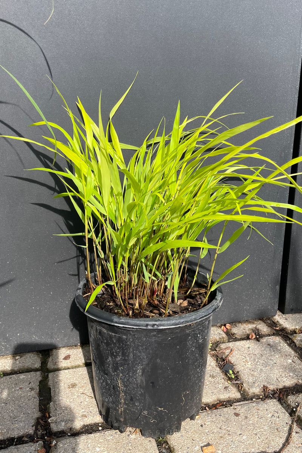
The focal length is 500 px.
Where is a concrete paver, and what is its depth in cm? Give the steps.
Position in the image: (72, 400)
Edge pixels: (72, 369), (72, 432)
Apparent size = 432 - 369 = 63 px
Actual size ≈ 13.5 cm
Depth = focal length * actual size / apparent size = 500 * 13.5 / 63 = 107.1 cm
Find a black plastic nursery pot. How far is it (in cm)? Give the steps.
Position in the image: (149, 366)
Edge pixels: (123, 430), (199, 272)
Apparent size = sqrt((199 - 123)^2 + (430 - 272)^2) = 175 px
Actual size ≈ 33.0 cm
Depth = focal length * actual size / apparent size = 500 * 33.0 / 175 = 94.3 cm
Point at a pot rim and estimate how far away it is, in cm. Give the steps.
Position in the image: (151, 321)
Edge pixels: (84, 313), (219, 306)
Apparent size = sqrt((219 - 84)^2 + (313 - 306)^2) = 135 px
Actual size ≈ 24.3 cm
Depth = focal length * actual size / apparent size = 500 * 24.3 / 135 = 90.0 cm
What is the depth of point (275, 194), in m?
1.270
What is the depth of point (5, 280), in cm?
115.2
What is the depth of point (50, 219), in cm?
114.3
